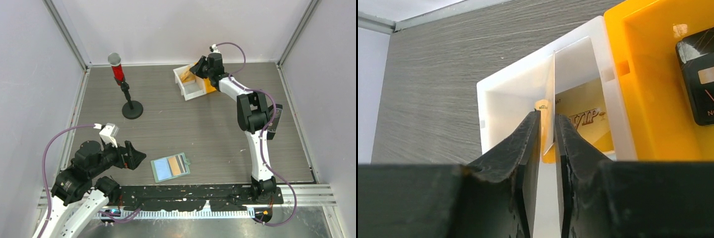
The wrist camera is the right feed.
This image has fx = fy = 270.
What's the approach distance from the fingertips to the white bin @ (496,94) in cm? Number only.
5.2
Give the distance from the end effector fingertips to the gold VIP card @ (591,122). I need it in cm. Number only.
6.2
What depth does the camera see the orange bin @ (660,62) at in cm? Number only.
16.0
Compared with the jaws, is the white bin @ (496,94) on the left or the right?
left
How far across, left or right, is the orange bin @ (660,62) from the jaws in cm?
right by 6.8
